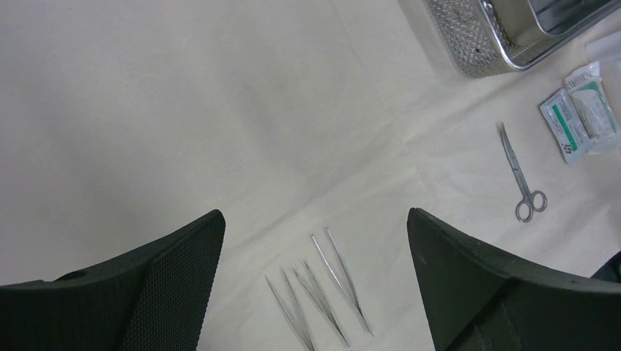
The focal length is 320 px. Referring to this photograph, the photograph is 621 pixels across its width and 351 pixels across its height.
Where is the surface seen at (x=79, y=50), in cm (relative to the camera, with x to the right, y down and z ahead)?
(-20.6, -10.9, 27.3)

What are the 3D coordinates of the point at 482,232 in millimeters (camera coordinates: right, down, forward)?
(207, 71, 391)

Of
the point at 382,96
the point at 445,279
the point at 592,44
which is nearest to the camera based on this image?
the point at 445,279

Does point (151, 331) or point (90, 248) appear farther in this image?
point (90, 248)

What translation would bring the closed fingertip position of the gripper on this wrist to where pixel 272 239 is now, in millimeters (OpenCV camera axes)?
(-44, 46, 172)

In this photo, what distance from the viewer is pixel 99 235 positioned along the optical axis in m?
0.280

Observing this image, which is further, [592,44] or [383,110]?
[592,44]

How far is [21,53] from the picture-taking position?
0.263 m

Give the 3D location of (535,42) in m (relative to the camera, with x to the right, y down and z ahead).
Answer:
(0.258, -0.156, 0.367)

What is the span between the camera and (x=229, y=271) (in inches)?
12.24

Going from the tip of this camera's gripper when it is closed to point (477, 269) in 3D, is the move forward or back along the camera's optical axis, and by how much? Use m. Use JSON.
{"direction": "back", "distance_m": 0.066}

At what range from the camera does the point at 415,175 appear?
364 millimetres

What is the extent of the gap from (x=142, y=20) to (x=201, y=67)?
0.211 ft

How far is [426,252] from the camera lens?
12.3cm

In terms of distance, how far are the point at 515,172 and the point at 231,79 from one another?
36.4cm

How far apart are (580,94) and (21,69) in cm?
62.5

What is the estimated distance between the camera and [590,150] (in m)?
0.432

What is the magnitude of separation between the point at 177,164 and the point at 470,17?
0.326 m

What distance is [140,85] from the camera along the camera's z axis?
28.7 cm

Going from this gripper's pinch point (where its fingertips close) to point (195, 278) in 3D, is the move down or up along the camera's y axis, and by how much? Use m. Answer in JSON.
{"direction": "down", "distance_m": 0.018}

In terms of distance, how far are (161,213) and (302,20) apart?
237 millimetres

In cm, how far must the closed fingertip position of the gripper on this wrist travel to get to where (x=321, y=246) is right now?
19.4

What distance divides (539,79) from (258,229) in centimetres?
40.5

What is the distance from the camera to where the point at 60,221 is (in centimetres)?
27.2

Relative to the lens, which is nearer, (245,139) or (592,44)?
(245,139)

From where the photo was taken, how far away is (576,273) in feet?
1.428

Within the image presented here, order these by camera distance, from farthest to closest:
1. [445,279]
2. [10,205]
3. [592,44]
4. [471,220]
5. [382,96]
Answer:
[592,44]
[471,220]
[382,96]
[10,205]
[445,279]
